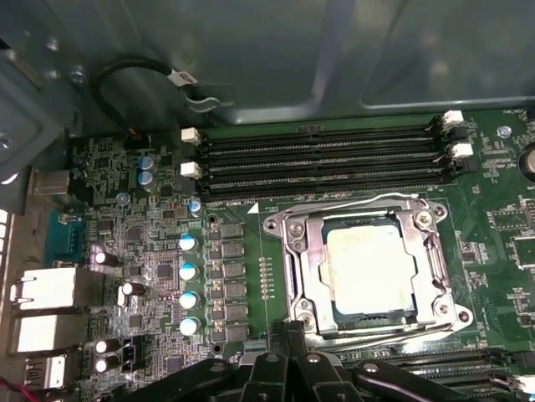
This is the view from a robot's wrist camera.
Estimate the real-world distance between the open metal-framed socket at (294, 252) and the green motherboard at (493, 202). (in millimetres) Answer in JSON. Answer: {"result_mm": 120}
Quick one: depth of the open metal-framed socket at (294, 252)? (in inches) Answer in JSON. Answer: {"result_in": 6.9}
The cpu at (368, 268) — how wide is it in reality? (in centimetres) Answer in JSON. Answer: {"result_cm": 5.0}
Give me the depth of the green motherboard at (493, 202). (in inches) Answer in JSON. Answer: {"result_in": 7.5}
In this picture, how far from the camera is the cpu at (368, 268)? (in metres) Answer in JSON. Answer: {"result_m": 0.170}
